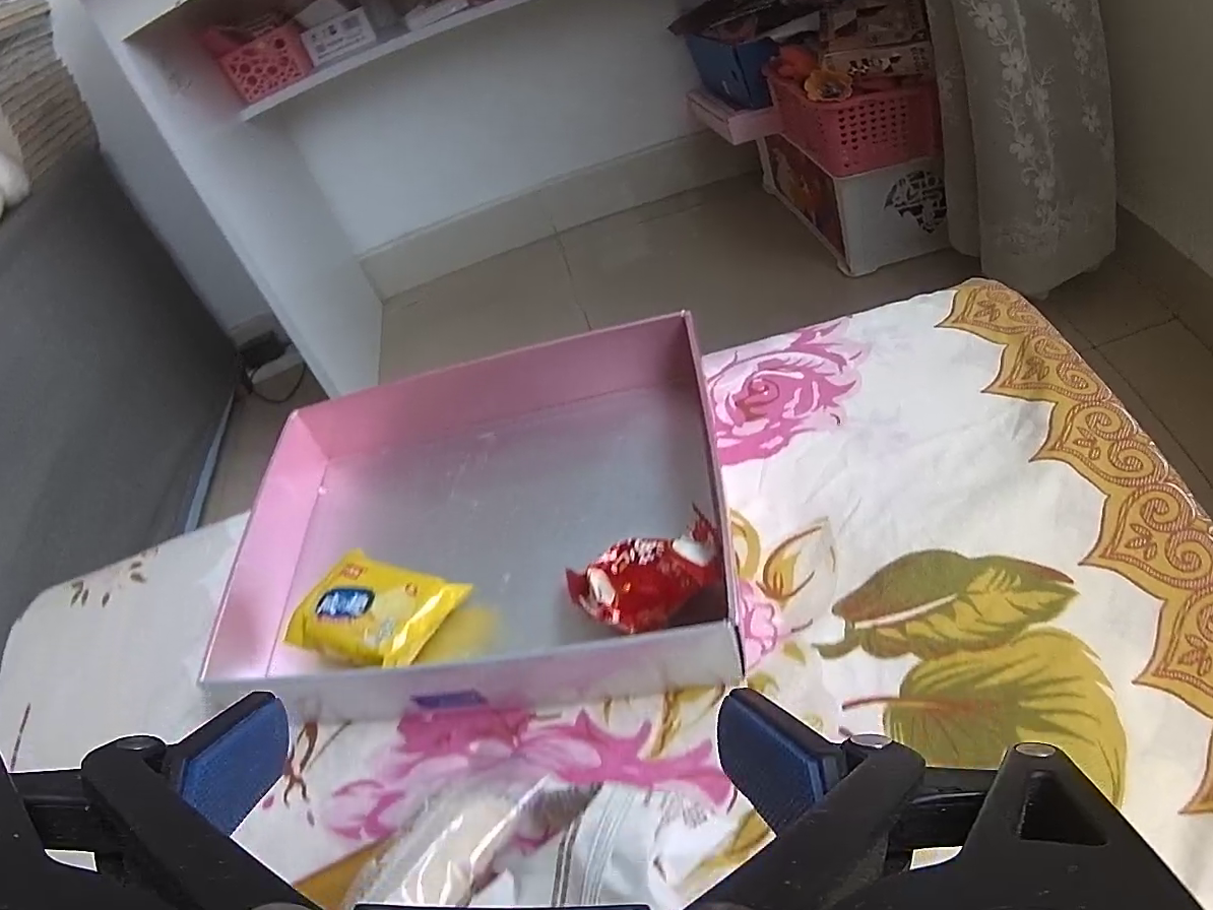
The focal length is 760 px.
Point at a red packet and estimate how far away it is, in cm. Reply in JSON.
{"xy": [642, 579], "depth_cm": 30.8}
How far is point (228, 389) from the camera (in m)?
1.178
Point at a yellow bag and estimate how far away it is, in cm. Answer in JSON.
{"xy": [371, 611], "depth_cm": 36.0}
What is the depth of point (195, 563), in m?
0.481
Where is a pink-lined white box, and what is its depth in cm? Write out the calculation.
Pixel: (495, 473)
Opposite edges: (231, 571), (721, 495)
Apparent size = sqrt((721 - 231)^2 + (571 - 495)^2) = 496 px
True size: about 25.9 cm
Distance from the camera = focal length * true size / apparent size = 760 * 25.9 / 496 = 39.7 cm
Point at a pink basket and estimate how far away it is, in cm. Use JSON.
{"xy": [873, 130], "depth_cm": 74.1}
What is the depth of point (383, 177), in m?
1.150
